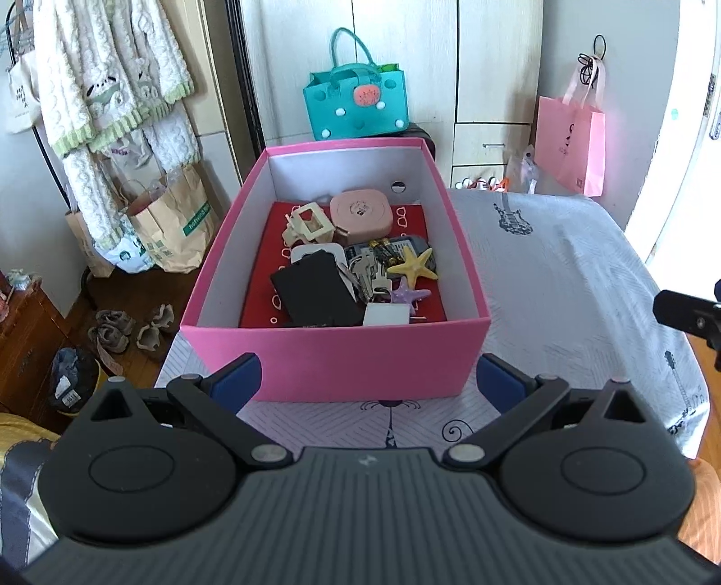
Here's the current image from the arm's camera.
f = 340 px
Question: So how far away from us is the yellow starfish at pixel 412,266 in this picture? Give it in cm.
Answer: 34.8 centimeters.

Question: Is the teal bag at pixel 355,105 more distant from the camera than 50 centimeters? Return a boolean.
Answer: True

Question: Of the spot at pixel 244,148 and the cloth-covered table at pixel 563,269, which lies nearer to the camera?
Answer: The cloth-covered table at pixel 563,269.

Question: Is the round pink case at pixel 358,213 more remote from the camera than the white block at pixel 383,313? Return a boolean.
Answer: True

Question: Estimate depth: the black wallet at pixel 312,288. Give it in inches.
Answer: 12.3 inches.

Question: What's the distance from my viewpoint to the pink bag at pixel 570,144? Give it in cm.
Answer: 82.6 centimeters.

